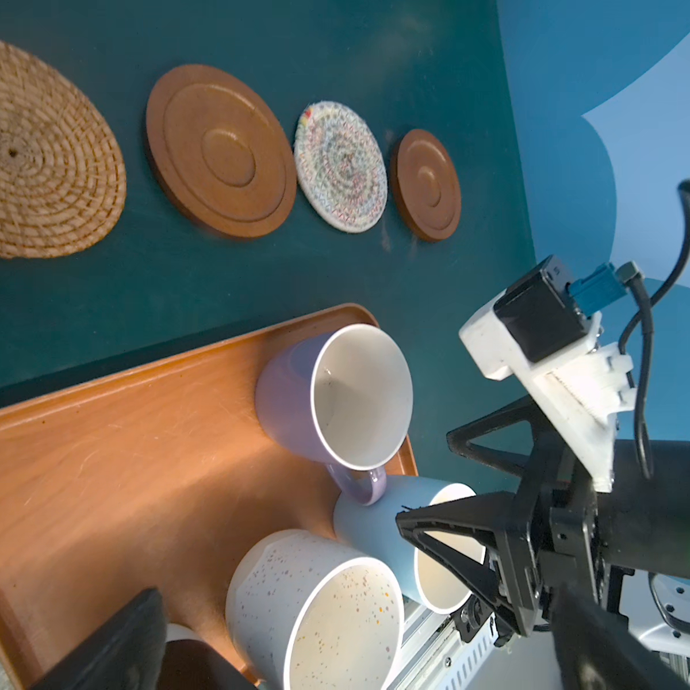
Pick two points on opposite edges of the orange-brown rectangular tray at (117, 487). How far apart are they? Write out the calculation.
Actual size: about 18.9 cm
Edge pixels: (135, 368), (221, 652)
Size in pixels = sqrt((221 - 135)^2 + (652 - 368)^2) = 297 px
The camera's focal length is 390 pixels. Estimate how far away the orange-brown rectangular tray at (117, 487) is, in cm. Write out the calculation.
Depth = focal length * actual size / size in pixels = 390 * 18.9 / 297 = 24.8 cm
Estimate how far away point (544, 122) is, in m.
0.558
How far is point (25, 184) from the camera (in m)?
0.205
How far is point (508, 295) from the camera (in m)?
0.156
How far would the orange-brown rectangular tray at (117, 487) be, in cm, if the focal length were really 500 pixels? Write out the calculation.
Depth = focal length * actual size / size in pixels = 500 * 18.9 / 297 = 31.8 cm
